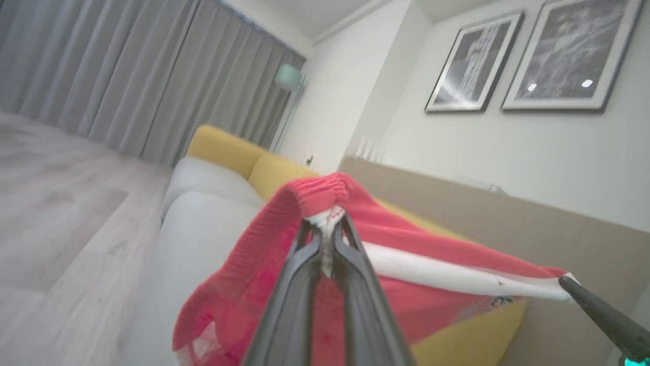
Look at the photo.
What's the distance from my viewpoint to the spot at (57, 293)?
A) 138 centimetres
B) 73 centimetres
B) 73 centimetres

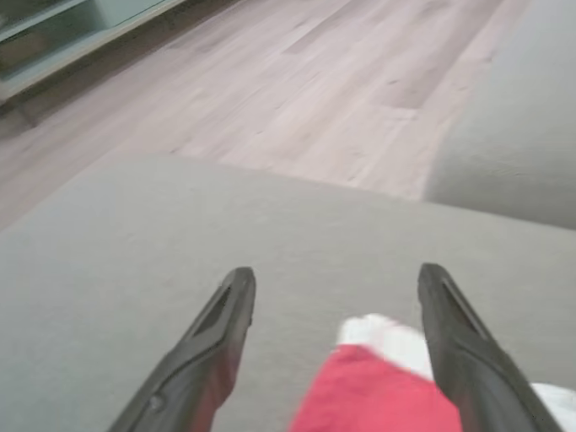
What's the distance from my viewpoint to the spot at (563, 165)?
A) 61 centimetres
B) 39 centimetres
B) 39 centimetres

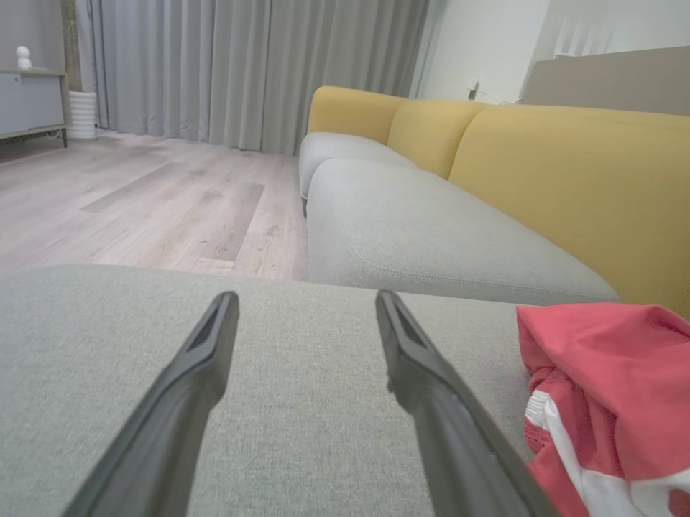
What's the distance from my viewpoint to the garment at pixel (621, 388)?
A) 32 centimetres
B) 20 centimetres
B) 20 centimetres

